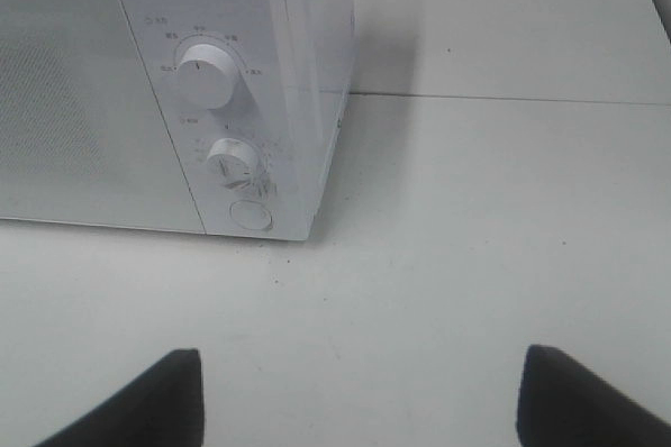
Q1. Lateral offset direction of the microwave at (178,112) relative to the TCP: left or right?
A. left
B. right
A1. A

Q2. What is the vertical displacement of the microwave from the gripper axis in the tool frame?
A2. 16 millimeters up

